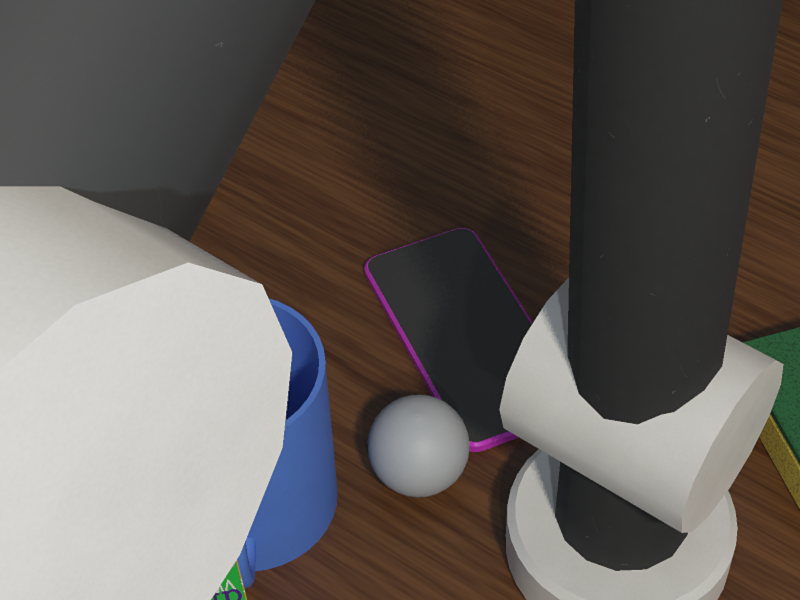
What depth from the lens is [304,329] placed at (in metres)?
0.769

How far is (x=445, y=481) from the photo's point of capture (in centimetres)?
80.8

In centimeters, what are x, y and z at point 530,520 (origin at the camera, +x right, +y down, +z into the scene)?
(6.5, 11.1, 78.3)

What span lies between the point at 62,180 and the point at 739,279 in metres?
0.766

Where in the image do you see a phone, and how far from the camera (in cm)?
(454, 324), 90.1 cm

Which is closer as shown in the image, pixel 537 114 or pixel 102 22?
pixel 102 22

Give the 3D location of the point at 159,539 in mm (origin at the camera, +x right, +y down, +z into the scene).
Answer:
(-34, 34, 223)

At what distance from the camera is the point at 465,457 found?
2.669 feet

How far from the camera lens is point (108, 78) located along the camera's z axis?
205 millimetres

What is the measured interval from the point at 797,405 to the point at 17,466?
69.2 centimetres

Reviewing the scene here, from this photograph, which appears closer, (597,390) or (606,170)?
(606,170)

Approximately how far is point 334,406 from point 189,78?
668mm

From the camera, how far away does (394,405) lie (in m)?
0.815

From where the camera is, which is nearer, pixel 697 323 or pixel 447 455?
pixel 697 323

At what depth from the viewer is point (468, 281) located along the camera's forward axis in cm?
92.2

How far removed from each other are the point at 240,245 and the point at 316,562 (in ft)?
0.754

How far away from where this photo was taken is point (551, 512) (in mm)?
786

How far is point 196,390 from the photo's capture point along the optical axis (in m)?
0.212
